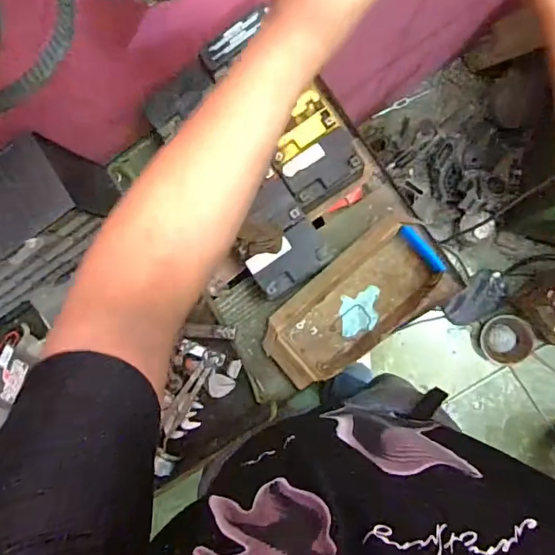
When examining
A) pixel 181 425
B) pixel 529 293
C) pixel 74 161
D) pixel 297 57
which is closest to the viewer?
pixel 297 57

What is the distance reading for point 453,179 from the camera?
139.6 centimetres

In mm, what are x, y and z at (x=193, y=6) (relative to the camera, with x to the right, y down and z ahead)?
(-119, -381, 684)

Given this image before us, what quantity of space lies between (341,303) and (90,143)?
457 millimetres

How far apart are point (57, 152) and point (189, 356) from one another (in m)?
0.358

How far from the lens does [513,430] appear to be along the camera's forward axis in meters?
1.384

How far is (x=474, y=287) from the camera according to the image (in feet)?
4.607

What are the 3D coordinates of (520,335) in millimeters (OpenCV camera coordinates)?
(703, 168, 1385)

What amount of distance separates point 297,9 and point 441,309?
124.8cm

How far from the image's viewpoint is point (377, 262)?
74.9cm

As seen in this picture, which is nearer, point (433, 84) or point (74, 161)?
point (74, 161)

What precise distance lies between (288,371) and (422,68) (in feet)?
3.543

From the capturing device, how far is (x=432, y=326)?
1440 mm

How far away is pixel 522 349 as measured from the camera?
4.540 feet

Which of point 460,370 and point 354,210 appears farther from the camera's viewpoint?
point 460,370

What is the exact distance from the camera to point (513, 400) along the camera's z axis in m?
1.389

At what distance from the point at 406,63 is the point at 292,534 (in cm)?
130.0

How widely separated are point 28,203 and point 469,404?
126.3cm

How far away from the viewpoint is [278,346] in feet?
2.375

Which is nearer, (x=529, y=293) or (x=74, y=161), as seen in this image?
(x=74, y=161)

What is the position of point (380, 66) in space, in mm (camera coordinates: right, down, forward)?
(249, -508, 1167)

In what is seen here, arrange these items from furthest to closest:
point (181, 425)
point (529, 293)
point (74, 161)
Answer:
point (529, 293) → point (181, 425) → point (74, 161)

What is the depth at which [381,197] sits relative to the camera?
2.500ft
